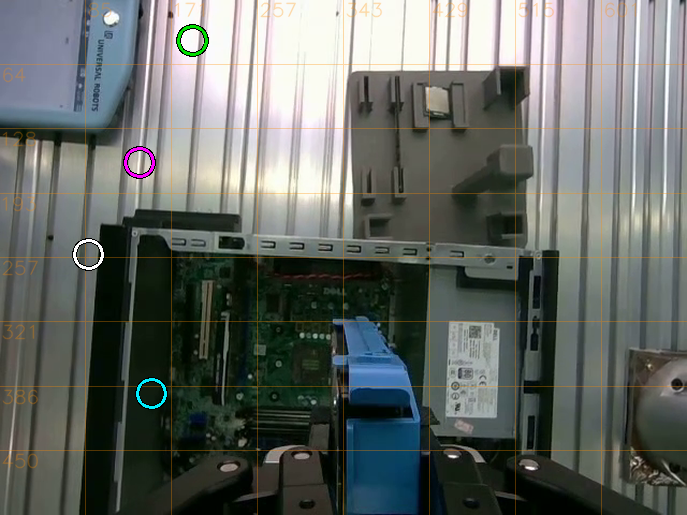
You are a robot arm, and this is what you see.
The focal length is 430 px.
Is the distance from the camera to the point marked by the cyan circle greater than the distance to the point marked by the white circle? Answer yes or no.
no

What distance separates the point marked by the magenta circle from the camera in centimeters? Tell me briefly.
50.2 cm from the camera.

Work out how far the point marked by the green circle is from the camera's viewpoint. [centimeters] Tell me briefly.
Its depth is about 51.0 cm.

